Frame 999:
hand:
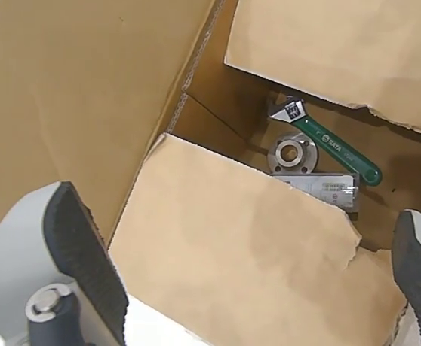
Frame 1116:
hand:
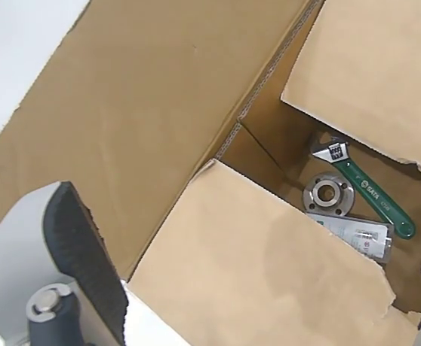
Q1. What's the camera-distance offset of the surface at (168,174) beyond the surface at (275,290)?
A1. about 56 mm

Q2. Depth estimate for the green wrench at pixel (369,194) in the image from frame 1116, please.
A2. about 360 mm

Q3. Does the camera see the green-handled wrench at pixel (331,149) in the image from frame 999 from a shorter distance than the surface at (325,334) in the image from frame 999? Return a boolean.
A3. false

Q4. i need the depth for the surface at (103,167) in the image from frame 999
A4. about 278 mm

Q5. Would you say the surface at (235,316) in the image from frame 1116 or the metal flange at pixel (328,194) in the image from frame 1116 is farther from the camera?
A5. the metal flange at pixel (328,194) in the image from frame 1116

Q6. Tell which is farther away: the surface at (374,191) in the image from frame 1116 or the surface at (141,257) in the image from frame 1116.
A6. the surface at (374,191) in the image from frame 1116

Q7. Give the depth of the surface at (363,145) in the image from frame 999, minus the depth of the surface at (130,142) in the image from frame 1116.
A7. 93 mm

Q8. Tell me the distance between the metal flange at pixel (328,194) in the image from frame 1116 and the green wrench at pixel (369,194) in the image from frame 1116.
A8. about 44 mm

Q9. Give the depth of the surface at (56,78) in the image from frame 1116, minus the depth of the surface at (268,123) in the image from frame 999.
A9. -159 mm

